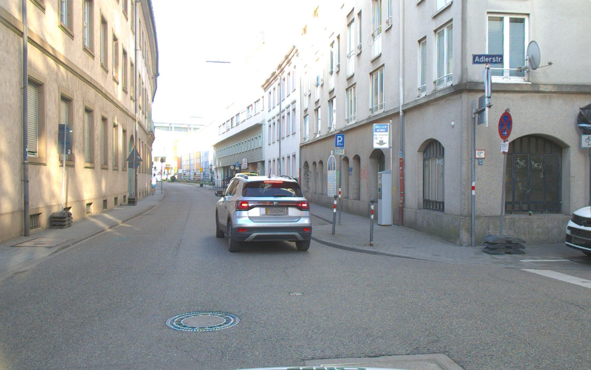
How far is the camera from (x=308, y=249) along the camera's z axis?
1045 cm

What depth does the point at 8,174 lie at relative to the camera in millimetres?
11871

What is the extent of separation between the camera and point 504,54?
10340mm

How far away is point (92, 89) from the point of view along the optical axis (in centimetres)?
1985

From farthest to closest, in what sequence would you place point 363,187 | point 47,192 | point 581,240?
point 363,187 > point 47,192 > point 581,240

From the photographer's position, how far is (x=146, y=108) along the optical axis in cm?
4040

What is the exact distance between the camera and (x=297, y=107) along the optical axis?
33.9 meters

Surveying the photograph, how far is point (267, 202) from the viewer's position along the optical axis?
9.92 meters

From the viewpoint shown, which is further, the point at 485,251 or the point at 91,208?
the point at 91,208

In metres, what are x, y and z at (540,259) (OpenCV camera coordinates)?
(4.77, 1.46, 9.85)

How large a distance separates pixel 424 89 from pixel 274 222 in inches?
273

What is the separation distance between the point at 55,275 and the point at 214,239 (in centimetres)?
470

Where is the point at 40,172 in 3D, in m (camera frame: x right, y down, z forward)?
(-7.32, -0.25, 14.02)

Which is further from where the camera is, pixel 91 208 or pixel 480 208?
pixel 91 208

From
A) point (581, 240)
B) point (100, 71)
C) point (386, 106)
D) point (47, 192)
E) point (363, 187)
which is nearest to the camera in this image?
point (581, 240)

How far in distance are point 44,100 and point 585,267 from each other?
14.2 metres

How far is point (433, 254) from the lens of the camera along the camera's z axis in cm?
1035

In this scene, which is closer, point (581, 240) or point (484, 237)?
point (581, 240)

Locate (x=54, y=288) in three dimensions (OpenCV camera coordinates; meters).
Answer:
(-3.48, 1.44, 7.02)

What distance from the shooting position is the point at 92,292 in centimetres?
668

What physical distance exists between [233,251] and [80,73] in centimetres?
1115

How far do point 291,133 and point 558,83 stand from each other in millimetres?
25353

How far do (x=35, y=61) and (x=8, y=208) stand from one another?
4.18m
